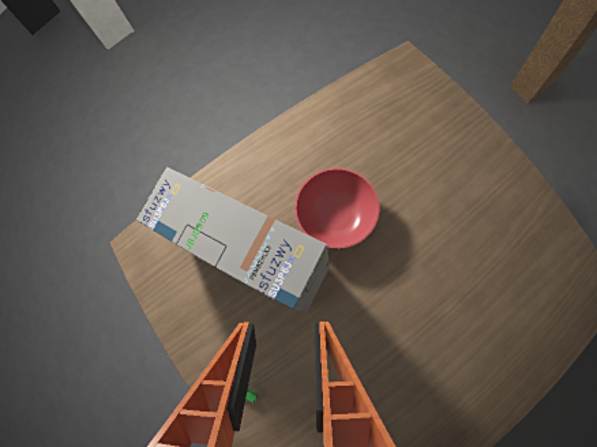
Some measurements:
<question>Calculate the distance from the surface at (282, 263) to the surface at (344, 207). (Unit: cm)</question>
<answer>~22.3 cm.</answer>
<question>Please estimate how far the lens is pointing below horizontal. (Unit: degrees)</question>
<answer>~73°.</answer>
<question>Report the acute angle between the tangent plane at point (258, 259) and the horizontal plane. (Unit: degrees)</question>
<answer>~0°.</answer>
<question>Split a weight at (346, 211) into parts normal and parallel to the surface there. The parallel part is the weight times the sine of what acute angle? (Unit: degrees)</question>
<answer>~2°.</answer>
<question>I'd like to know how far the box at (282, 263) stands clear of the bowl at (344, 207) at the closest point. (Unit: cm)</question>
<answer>~1.8 cm.</answer>
